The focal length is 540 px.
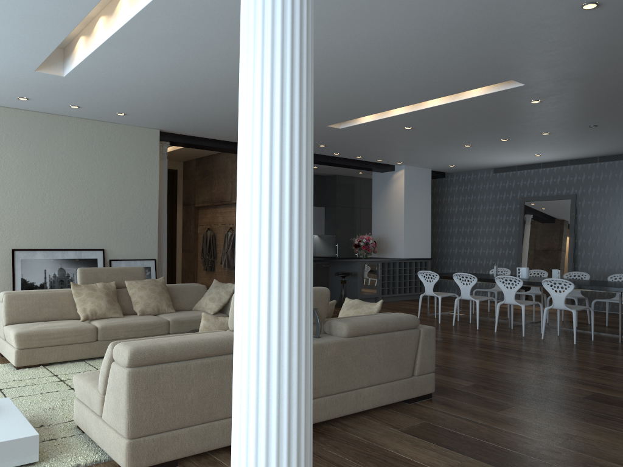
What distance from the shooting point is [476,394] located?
15.0ft

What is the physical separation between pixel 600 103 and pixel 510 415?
4396mm

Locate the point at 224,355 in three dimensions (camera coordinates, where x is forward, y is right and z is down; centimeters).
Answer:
(323, -52, 73)

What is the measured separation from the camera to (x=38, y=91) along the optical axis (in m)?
6.30

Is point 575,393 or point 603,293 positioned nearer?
point 575,393

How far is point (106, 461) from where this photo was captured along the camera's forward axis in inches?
122

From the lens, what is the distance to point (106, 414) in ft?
10.1

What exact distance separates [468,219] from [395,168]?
2.23m

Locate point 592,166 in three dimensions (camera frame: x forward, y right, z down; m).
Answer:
(10.53, 5.48, -1.31)

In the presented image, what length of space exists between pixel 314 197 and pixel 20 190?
7.68 metres

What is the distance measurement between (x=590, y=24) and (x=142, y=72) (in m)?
4.14

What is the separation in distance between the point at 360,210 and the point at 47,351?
388 inches

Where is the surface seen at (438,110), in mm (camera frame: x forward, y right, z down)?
(6981, 1649, -1594)

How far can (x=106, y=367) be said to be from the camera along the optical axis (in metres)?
3.09

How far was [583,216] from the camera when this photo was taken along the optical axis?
10.6 m

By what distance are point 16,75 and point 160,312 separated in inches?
119

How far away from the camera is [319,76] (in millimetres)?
5606

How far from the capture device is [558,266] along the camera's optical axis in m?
10.9

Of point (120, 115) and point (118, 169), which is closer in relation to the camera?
point (120, 115)

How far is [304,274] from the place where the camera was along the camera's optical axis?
3.76ft

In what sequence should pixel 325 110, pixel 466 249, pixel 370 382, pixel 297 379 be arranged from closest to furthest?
1. pixel 297 379
2. pixel 370 382
3. pixel 325 110
4. pixel 466 249

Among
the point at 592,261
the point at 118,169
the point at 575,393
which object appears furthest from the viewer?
the point at 592,261

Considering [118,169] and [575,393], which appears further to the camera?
[118,169]
